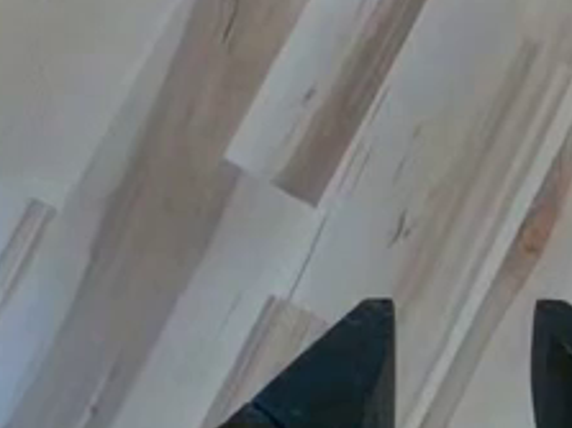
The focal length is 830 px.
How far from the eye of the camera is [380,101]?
0.353m

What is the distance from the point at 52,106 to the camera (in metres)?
0.331

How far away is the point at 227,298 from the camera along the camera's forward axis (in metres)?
0.348

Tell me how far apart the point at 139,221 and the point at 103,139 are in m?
0.035

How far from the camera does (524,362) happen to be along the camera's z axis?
0.374m

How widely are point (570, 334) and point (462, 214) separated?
27.7 cm

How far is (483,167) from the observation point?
364mm

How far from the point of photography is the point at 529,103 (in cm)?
36.6

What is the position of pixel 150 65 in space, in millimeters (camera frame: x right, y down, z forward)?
(-52, -59, 336)

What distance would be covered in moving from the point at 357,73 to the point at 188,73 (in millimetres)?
70

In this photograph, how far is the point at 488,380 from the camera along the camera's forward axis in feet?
1.220

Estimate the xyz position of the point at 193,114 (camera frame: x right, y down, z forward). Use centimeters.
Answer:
(-3.6, -4.0, 34.0)

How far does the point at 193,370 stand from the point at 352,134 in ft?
0.385

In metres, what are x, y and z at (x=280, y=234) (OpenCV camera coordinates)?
(-0.001, 0.008, 0.350)

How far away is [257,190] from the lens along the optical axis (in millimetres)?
347

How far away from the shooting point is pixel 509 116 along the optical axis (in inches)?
14.34

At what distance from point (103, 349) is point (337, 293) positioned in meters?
0.096

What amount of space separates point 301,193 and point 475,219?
80 millimetres

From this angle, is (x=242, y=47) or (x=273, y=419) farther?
(x=242, y=47)
